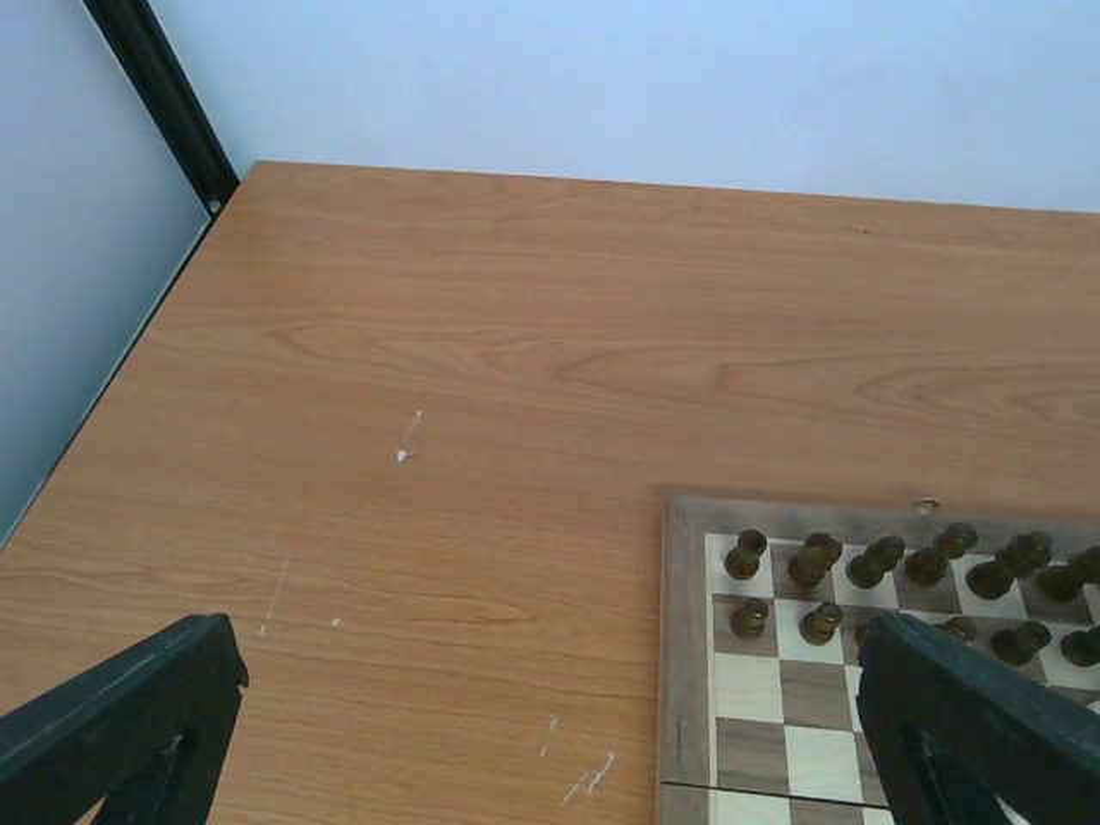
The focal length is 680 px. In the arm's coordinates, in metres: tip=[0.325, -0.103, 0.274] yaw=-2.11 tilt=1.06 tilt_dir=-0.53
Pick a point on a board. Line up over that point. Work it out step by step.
Board: pixel (758, 714)
Spot straight below the gripper: (557, 821)
Gap right in the picture ~ 0.092 m
Gap up in the picture ~ 0.040 m
Picture right, in the arm's axes = (cos(yaw), sin(yaw)) = (cos(-2.11), sin(-2.11)) = (-0.513, -0.858)
Picture up, in the arm's axes = (-sin(yaw), cos(yaw)) = (0.858, -0.513)
Move = gap right * picture right + gap up * picture up = 0.092 * (-0.513, -0.858) + 0.040 * (0.858, -0.513) = (-0.013, -0.099) m
Target = tip + move = (0.325, -0.103) + (-0.013, -0.099) = (0.312, -0.202) m
Length of the move = sqrt((-0.013)**2 + (-0.099)**2) = 0.100 m
Lined up already (within 0.02 m)? 0.100 >= 0.02, so no
